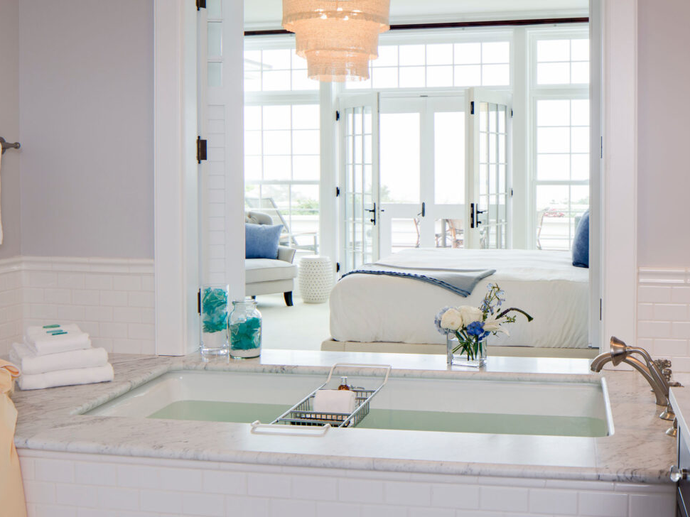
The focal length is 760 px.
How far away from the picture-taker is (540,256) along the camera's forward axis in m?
5.73

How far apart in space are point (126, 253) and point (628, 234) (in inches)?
71.9

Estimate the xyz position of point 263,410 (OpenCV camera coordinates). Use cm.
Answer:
(-28, 52, 260)

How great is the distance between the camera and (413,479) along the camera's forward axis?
1707 mm

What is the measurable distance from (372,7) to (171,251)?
1.21 metres

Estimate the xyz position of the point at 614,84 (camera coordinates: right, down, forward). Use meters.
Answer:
(0.89, -0.58, 2.50)

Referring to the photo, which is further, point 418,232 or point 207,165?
point 418,232

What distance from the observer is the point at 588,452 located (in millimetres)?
1776

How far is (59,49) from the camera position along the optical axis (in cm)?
291

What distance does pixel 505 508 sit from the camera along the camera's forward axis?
1.68m

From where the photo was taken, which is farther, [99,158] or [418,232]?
[418,232]

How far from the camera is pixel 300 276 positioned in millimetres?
8094

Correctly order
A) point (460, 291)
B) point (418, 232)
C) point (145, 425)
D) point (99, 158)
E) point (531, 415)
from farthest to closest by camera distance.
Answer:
point (418, 232), point (460, 291), point (99, 158), point (531, 415), point (145, 425)

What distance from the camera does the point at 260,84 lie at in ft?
27.6

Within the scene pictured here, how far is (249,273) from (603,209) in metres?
5.01

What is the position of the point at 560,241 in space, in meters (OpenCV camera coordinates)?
(2.22, -0.17, 7.82)

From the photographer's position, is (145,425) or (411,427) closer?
(145,425)

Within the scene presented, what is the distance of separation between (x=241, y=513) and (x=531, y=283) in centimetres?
285

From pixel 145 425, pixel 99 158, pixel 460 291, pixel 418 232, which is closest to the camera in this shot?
pixel 145 425

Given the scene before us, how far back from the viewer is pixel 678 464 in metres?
1.53

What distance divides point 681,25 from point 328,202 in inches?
231

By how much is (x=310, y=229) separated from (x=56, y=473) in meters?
6.62

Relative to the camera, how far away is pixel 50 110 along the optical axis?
9.62ft
